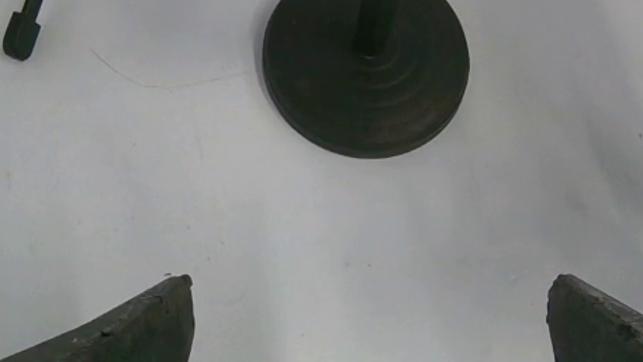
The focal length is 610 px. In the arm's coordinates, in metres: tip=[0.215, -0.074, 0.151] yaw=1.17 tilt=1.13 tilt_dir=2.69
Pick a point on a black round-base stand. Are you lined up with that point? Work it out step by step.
Black round-base stand: at (366, 44)
Where the gripper would land if lowered vertically: (340, 331)
Offset right in the picture ≈ 0.010 m
Offset up in the picture ≈ 0.139 m
Picture right, in the arm's axes = (cos(yaw), sin(yaw)) = (cos(1.17), sin(1.17)) = (0.390, 0.921)
Picture up, in the arm's axes = (-sin(yaw), cos(yaw)) = (-0.921, 0.390)
Move = offset right · picture right + offset up · picture up = 0.010 · (0.390, 0.921) + 0.139 · (-0.921, 0.390) = (-0.124, 0.063) m
New position = tip + move = (0.215, -0.074) + (-0.124, 0.063) = (0.091, -0.011) m
Length of the move = √((-0.124)² + 0.063²) = 0.139 m
Lined up (within 0.02 m)? 0.139 ≥ 0.02, so no
